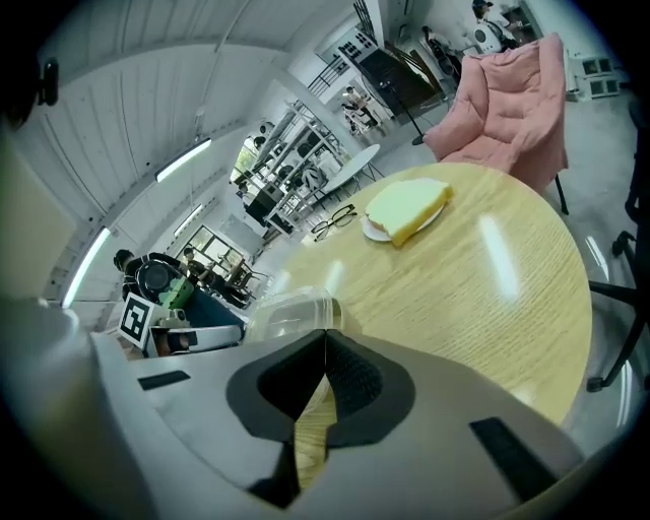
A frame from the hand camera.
### Would you say the surface at (x=347, y=235) is behind the surface at (x=370, y=296), depth-wise, from the camera's view?
yep

### Which is farther from the spot the photo was taken from, the surface at (x=386, y=168) or the surface at (x=277, y=132)?
the surface at (x=277, y=132)

### Which one is closer to the lens, the surface at (x=384, y=142) or the surface at (x=369, y=296), in this image?
the surface at (x=369, y=296)

### If I'm looking through this camera, how far away is the surface at (x=396, y=145) (cm)? No need to be exact.
240 centimeters

### If I drew a straight line from the surface at (x=370, y=296) to the surface at (x=347, y=235), how long would it be (cm)? No need to be exact.
17 centimeters

